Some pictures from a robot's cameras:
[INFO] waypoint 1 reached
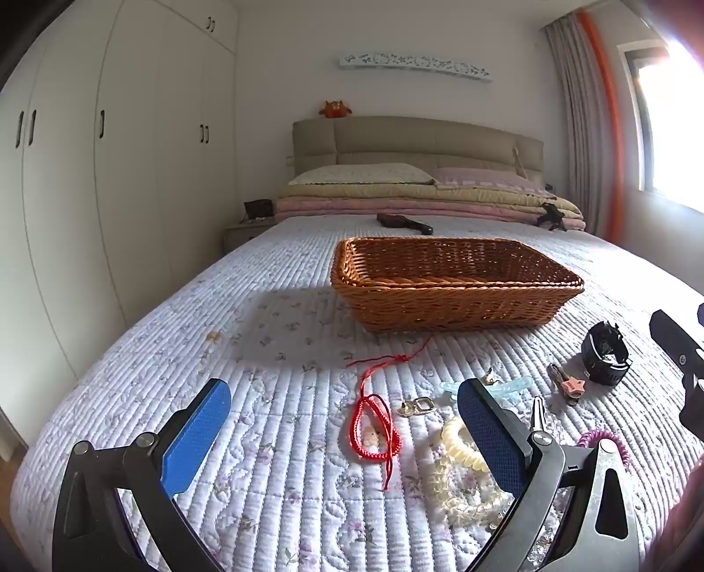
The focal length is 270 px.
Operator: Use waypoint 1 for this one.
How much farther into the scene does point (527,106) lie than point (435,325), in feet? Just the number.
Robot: 4
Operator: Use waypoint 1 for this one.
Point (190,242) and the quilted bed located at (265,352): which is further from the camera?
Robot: point (190,242)
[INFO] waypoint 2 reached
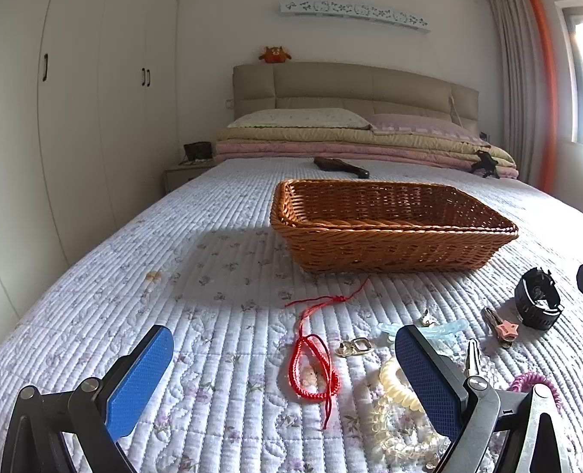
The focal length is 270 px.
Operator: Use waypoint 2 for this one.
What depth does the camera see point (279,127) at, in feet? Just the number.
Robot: 4
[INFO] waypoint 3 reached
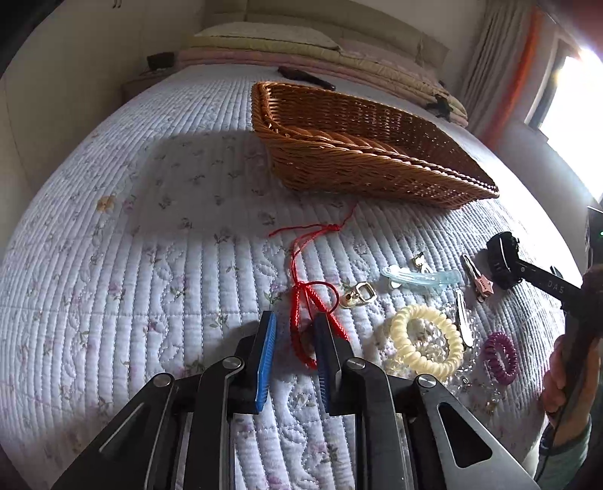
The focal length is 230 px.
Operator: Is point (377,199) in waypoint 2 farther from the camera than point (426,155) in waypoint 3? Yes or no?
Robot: yes
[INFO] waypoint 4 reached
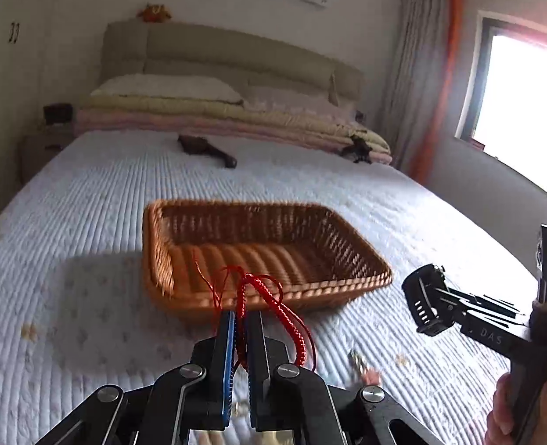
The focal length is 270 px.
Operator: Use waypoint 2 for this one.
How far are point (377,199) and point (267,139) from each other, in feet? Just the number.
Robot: 3
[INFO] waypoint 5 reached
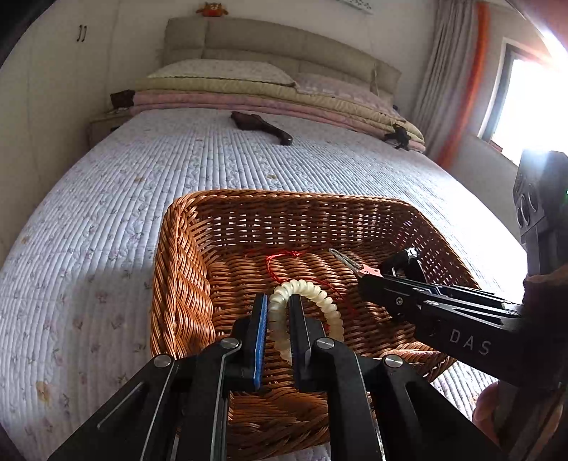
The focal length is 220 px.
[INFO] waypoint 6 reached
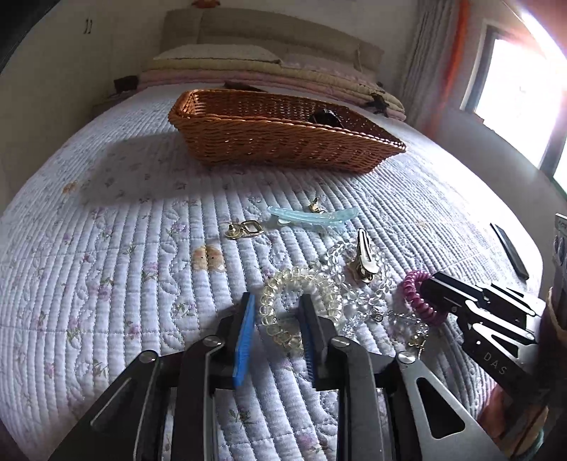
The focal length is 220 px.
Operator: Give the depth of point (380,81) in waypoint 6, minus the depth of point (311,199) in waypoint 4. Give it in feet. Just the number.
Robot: 3
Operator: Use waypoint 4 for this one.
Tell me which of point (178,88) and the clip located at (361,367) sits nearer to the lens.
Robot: clip located at (361,367)
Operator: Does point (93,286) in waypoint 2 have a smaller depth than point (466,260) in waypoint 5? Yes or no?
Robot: yes
